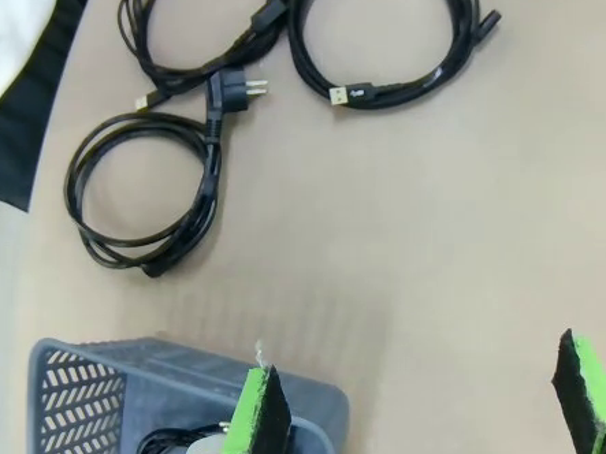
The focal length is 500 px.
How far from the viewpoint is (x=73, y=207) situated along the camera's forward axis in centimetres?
43.5

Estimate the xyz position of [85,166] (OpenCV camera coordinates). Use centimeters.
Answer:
(-21.1, -6.0, 44.9)

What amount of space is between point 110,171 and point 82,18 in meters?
0.191

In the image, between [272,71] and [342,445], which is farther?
[272,71]

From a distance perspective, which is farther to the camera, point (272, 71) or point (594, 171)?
point (272, 71)

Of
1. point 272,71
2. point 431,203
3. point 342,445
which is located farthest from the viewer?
point 272,71

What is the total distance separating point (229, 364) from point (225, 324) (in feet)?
0.123

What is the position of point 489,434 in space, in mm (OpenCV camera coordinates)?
(146, 164, 350)

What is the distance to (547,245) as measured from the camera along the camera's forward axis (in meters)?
0.353

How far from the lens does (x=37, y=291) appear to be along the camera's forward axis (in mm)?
462

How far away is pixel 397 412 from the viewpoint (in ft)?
1.210

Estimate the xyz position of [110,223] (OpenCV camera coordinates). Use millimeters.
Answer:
(-182, -5, 445)

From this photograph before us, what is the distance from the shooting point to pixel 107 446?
39.8 cm

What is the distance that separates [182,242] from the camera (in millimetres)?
401

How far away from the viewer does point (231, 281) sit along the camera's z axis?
16.16 inches

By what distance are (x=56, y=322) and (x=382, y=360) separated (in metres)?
0.321

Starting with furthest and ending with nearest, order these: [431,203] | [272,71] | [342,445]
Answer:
[272,71], [431,203], [342,445]

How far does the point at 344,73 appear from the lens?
0.404 m

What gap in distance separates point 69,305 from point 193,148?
0.200 meters

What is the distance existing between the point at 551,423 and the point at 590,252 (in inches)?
5.55

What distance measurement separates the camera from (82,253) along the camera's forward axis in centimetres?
45.0

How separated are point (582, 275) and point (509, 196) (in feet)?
0.283

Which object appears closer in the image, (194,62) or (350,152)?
(350,152)
